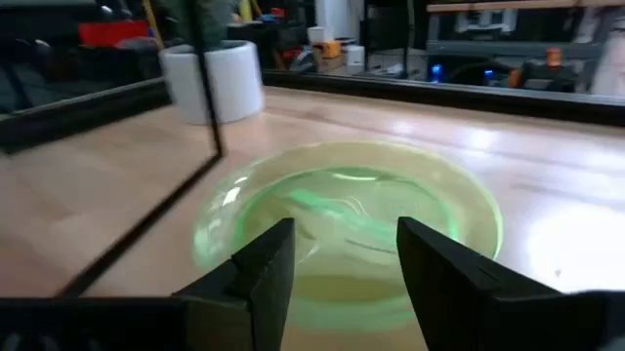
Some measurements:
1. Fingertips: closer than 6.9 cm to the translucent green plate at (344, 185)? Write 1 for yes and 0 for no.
0
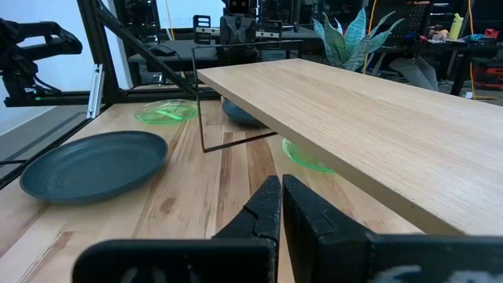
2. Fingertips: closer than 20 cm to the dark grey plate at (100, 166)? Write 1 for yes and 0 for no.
0
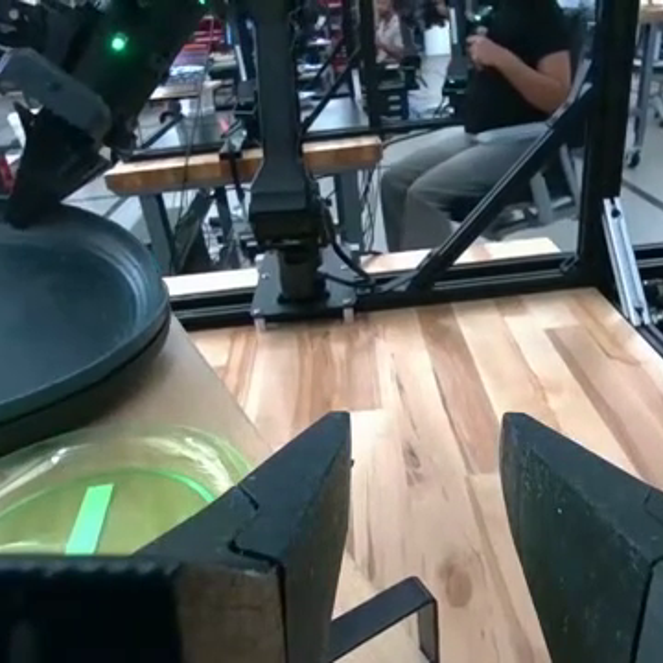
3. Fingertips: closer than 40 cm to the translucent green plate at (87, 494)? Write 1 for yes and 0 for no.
1
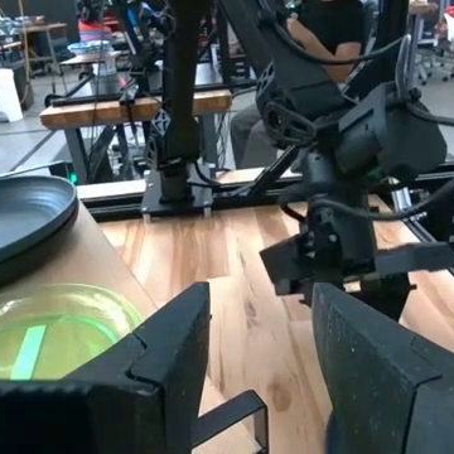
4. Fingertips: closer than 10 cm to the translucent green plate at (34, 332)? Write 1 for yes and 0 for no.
0
